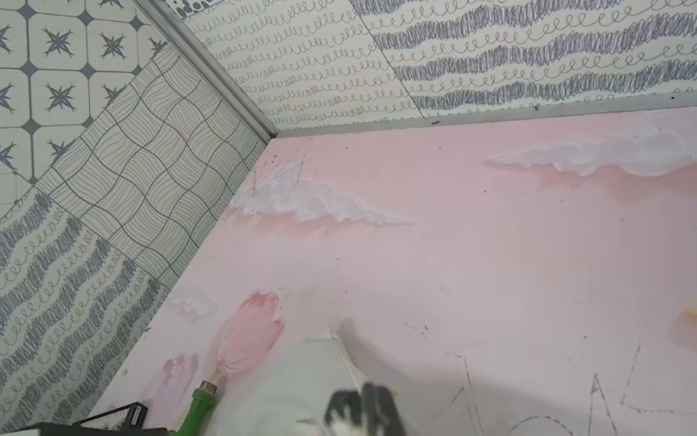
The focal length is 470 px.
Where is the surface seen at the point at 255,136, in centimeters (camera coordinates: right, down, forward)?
(-19.7, -16.6, 99.3)

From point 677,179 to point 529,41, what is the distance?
0.204m

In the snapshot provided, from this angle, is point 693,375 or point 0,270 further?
point 0,270

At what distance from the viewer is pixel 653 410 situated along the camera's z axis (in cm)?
34.8

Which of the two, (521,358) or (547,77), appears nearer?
(521,358)

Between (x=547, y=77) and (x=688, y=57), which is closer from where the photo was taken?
(x=688, y=57)

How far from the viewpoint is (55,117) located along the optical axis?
28.86 inches

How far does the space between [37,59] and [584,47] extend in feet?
2.512

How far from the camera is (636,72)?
49.0 cm

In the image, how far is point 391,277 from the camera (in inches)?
21.89

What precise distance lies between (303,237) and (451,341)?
11.69 inches

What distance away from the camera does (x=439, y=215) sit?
568mm

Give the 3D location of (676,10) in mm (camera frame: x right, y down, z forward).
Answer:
(307, -181, 416)

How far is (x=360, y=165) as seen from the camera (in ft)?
2.358

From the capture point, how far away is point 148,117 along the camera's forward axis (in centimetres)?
83.2

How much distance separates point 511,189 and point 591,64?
158 mm

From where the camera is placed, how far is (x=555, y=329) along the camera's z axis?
41.6cm
